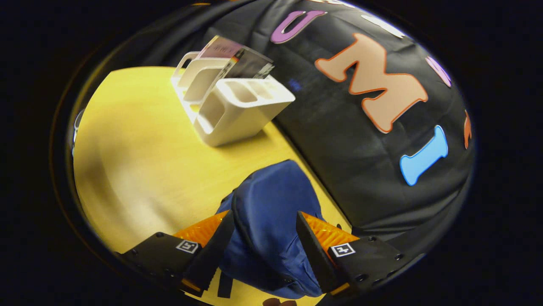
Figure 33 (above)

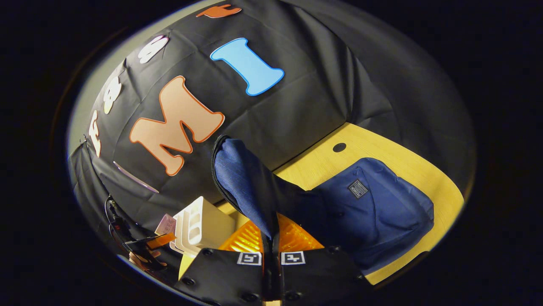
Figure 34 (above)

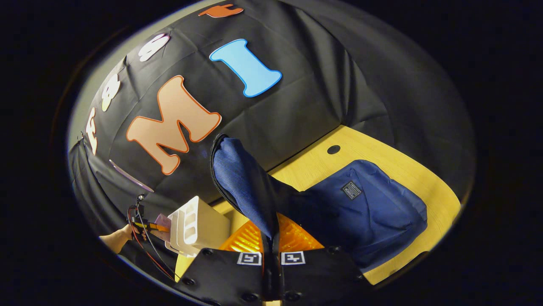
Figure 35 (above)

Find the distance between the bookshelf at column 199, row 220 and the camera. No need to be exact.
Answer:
35 centimeters.
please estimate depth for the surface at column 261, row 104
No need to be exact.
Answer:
45 centimeters.
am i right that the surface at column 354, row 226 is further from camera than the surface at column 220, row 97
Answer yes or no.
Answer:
No.
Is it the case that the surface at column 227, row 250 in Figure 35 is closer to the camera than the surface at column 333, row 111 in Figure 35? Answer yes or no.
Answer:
Yes.
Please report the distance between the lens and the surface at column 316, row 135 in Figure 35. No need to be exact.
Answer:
58 centimeters.
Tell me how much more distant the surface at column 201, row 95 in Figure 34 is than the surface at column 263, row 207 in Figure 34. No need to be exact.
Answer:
26 centimeters.
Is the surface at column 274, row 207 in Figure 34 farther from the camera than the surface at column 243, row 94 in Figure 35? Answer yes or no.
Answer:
No.
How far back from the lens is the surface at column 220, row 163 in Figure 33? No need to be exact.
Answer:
29 centimeters.
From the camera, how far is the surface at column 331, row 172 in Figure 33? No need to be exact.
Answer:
57 centimeters.
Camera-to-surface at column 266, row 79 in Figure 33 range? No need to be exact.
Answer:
42 centimeters.
